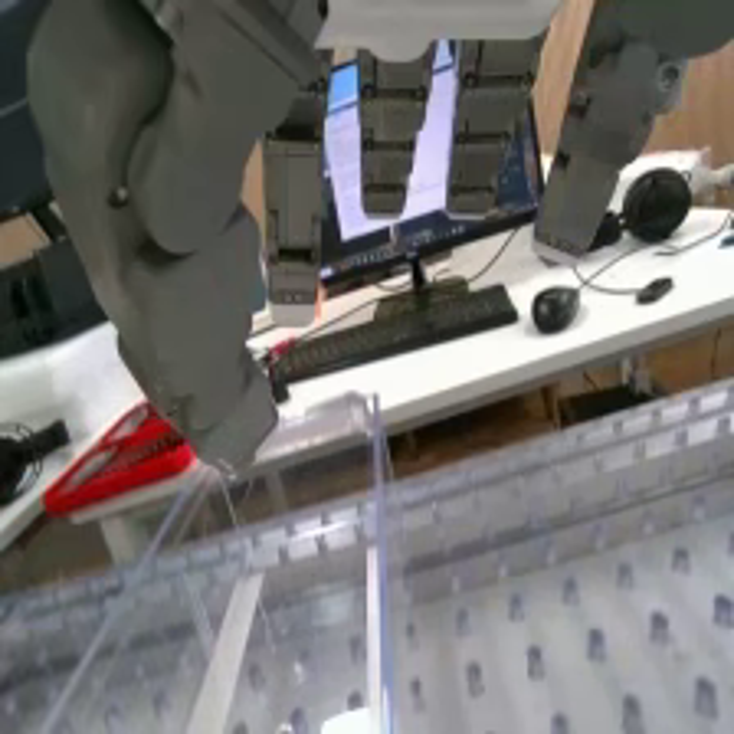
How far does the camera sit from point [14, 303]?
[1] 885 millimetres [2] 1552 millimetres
1
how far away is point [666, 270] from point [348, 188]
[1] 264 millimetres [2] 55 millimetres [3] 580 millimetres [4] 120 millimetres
3
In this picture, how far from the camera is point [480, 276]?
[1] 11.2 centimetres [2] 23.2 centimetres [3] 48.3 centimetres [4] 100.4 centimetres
4
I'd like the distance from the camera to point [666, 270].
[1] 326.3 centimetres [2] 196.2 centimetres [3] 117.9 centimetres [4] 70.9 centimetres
4
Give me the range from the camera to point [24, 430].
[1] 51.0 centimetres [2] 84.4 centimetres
2
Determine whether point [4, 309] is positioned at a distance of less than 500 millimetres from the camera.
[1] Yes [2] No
2
